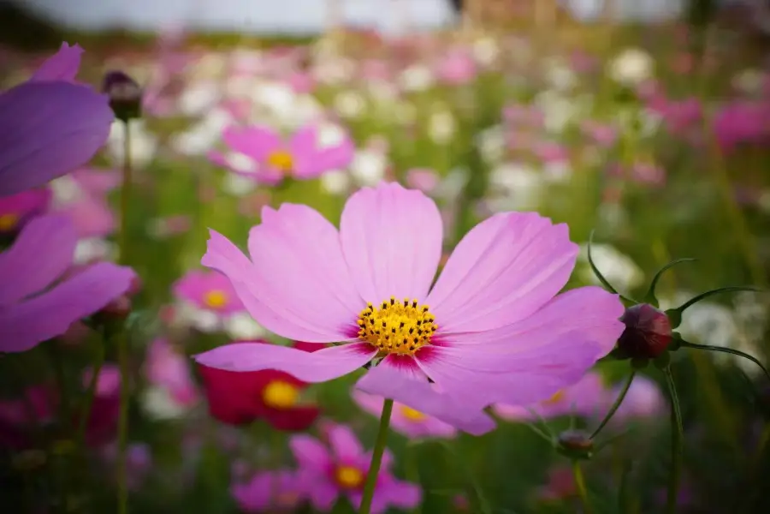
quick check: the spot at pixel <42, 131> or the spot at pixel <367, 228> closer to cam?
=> spot at pixel <42, 131>
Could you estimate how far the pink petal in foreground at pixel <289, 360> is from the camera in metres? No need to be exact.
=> 0.15
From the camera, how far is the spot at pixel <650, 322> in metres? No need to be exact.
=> 0.17
